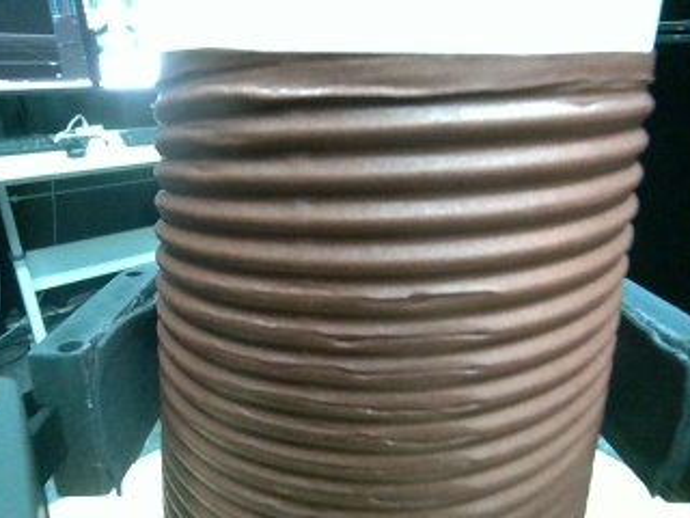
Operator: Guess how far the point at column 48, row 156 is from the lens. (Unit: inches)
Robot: 49.3
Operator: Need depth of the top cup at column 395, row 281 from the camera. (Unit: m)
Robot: 0.053
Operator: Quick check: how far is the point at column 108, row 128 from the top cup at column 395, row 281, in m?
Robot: 1.890
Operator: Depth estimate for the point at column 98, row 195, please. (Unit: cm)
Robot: 167.8
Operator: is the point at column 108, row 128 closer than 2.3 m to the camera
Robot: yes
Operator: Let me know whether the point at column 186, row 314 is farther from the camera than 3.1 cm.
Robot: yes
